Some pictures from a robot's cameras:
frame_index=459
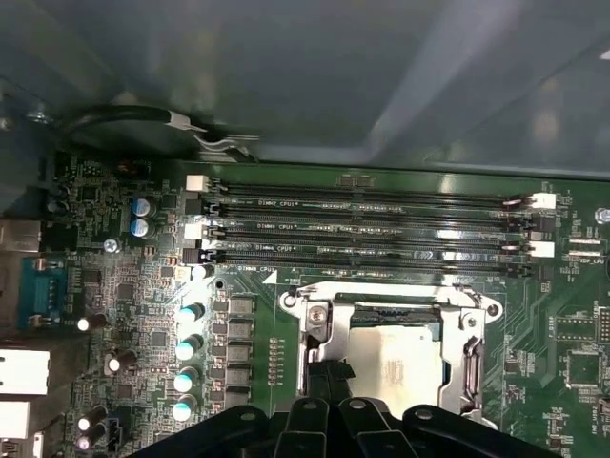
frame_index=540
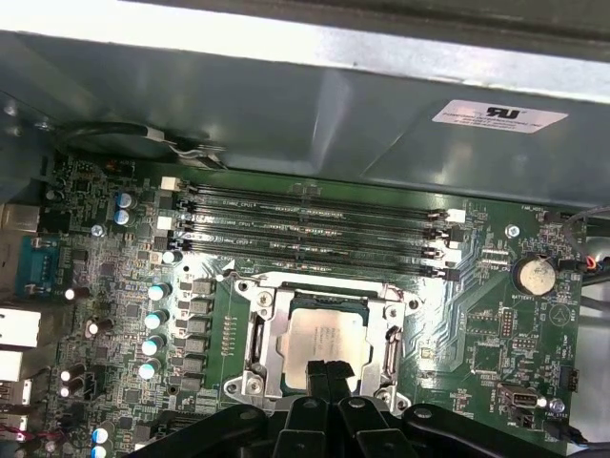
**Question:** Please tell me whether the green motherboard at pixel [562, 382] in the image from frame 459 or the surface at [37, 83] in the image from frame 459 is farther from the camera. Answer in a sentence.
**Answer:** The farther one is the green motherboard at pixel [562, 382] in the image from frame 459.

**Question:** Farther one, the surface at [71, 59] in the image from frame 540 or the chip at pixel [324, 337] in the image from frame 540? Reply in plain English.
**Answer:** Looks like the chip at pixel [324, 337] in the image from frame 540.

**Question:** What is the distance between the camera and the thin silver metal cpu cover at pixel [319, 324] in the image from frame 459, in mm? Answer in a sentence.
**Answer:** The depth is 168 mm.

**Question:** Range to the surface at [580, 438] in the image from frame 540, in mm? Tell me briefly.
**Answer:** Maybe 194 mm.

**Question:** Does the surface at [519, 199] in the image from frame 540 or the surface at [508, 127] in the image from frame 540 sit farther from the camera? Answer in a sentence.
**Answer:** The surface at [519, 199] in the image from frame 540 is deeper.

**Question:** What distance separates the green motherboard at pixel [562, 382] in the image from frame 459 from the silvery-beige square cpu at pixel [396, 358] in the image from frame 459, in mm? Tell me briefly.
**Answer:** Looks like 82 mm.

